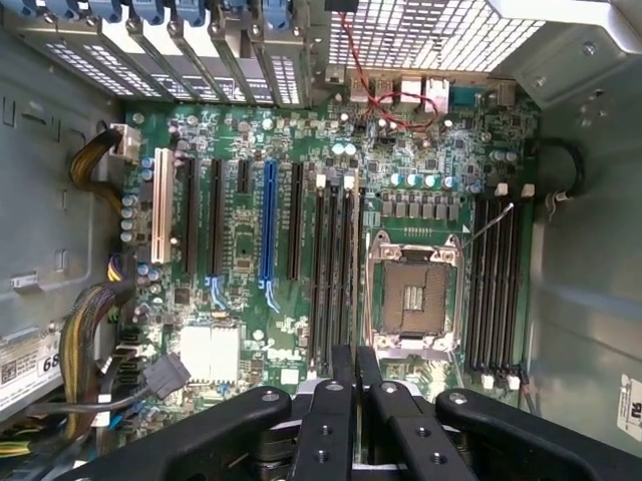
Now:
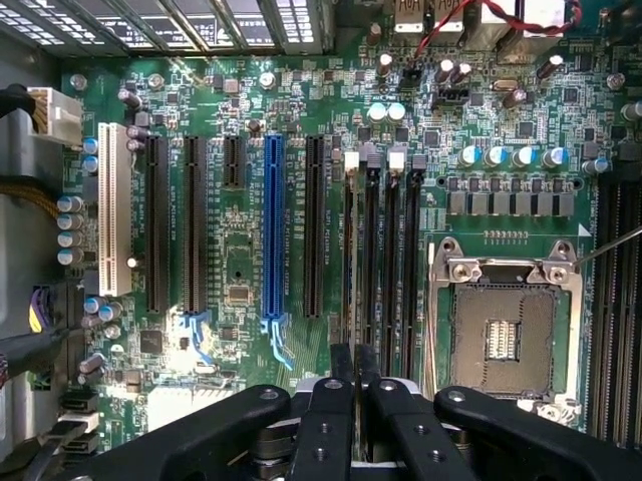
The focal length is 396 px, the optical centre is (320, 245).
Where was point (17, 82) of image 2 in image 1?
[102, 120]
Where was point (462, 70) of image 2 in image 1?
[391, 126]
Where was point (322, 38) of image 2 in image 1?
[304, 99]
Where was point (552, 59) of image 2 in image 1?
[446, 122]
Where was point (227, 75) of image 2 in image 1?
[240, 119]
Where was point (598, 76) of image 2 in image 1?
[476, 133]
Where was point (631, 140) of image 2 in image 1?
[495, 174]
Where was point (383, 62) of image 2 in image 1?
[342, 119]
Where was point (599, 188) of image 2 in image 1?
[475, 203]
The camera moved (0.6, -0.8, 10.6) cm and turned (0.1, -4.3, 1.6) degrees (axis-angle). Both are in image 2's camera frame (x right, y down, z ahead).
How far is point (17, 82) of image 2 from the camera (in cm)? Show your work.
In image 1: (102, 120)
Lens distortion: small
Corrected for the turn = (102, 120) rotated by (-0.1, 4.3, -1.6) degrees = (136, 131)
Disparity in x = 136 − 17 = 119 px
Pixels from centre = 136 − 320 = -184 px
Depth = (focal length × move right − pixels from centre × move ahead) / disparity = (396 × 0.6 − (-184) × 10.6) / 119 = (237.6 − (-1950.4)) / 119 = 2188 / 119 = 18.4 cm
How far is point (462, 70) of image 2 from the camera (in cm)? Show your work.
In image 1: (391, 126)
Lens distortion: small
Corrected for the turn = (391, 126) rotated by (-0.1, 4.3, -1.6) degrees = (419, 122)
Disparity in y = 122 − 70 = 52 px
Pixels from centre = 122 − 245 = -123 px
Depth = (focal length × move down − pixels from centre × move ahead) / disparity = (396 × (-0.8) − (-123) × 10.6) / 52 = (-316.8 − (-1303.8)) / 52 = 987 / 52 = 19.0 cm
